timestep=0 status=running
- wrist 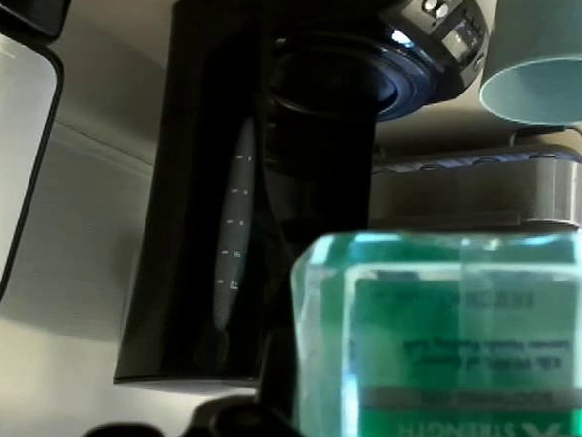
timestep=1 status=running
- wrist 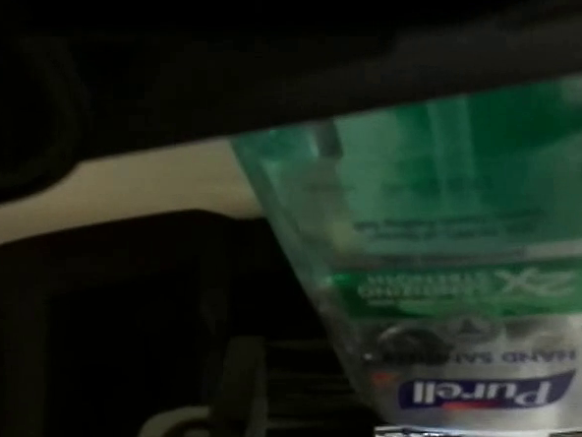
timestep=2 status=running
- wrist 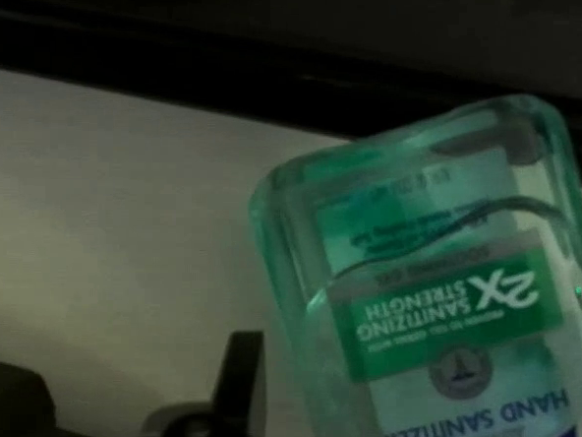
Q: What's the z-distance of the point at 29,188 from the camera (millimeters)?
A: about 207 mm
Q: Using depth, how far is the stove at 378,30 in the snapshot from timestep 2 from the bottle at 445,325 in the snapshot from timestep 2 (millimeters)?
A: about 66 mm
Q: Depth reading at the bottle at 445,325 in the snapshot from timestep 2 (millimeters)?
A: about 139 mm
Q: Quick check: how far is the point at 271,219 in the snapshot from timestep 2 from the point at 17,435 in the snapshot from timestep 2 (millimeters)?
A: about 99 mm
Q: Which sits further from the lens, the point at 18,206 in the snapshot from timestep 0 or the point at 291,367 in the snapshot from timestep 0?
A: the point at 18,206 in the snapshot from timestep 0
